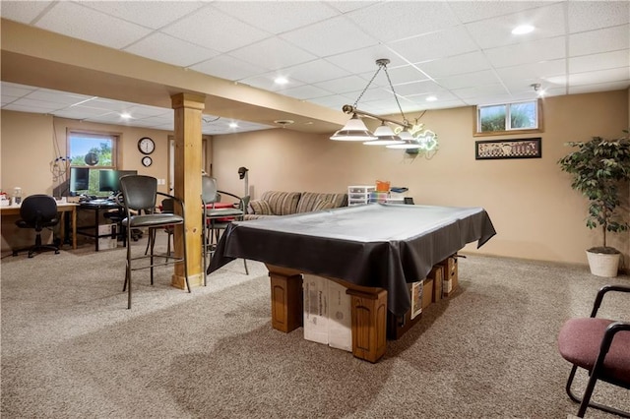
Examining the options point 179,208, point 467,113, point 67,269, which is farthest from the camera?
point 467,113

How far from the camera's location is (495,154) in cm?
572

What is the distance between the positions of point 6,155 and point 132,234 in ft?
7.93

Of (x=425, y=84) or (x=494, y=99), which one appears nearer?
(x=425, y=84)

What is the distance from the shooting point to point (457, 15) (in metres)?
2.74

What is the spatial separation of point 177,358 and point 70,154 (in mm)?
6437

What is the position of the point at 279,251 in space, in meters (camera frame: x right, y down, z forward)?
(-0.25, 0.29, 2.54)

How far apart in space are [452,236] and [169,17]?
282 cm

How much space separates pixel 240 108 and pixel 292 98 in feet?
2.85

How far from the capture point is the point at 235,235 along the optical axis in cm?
280

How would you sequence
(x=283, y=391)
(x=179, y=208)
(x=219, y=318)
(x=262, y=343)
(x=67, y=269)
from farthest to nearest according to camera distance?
(x=67, y=269) > (x=179, y=208) > (x=219, y=318) > (x=262, y=343) > (x=283, y=391)

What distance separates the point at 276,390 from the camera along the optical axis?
83.2 inches

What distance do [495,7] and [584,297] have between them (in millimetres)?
2991

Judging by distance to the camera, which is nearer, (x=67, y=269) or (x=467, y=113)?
(x=67, y=269)

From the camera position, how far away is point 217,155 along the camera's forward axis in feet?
32.4

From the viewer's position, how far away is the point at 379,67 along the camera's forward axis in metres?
3.95

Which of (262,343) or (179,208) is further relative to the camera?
(179,208)

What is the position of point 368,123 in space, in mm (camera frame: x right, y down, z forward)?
(1026, -1647, 7012)

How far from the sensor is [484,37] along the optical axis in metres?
3.16

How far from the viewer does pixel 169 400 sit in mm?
2016

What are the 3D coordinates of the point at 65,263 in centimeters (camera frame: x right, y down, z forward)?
(-359, 77, 527)

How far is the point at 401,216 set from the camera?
3.71m

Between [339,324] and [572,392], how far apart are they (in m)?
1.42
